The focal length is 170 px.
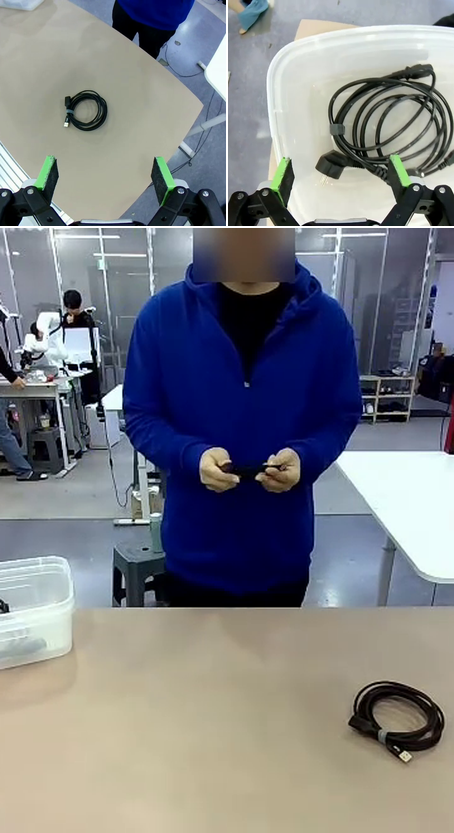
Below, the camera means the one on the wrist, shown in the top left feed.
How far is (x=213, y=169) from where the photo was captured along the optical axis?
147.1cm

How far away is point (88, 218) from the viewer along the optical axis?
0.425m

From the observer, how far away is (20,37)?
583mm

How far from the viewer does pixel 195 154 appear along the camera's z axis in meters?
1.497

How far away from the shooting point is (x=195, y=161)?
1473 mm

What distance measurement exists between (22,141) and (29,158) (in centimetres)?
5.6

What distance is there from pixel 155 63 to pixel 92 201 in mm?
532

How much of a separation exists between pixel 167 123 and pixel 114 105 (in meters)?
0.189

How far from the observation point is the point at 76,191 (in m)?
0.446

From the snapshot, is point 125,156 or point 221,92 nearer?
point 125,156

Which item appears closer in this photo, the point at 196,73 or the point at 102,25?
the point at 102,25

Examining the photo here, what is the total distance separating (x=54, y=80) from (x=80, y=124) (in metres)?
0.181

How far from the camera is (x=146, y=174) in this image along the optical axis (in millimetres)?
493

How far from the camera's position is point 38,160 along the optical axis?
1.496ft

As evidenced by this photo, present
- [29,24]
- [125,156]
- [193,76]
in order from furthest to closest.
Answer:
[193,76] → [29,24] → [125,156]

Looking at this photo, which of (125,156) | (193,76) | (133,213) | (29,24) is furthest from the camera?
(193,76)

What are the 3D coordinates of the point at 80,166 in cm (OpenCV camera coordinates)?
(-9.3, 15.5, 47.2)

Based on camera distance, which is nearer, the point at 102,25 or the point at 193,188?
the point at 102,25

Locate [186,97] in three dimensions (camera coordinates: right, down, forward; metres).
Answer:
(0.279, -0.058, 0.603)

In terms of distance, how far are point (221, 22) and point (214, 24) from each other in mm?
318

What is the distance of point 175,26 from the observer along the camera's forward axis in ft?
2.345

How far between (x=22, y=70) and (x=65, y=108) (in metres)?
0.222

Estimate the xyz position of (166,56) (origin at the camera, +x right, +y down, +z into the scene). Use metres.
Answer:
(0.608, -0.636, 1.808)
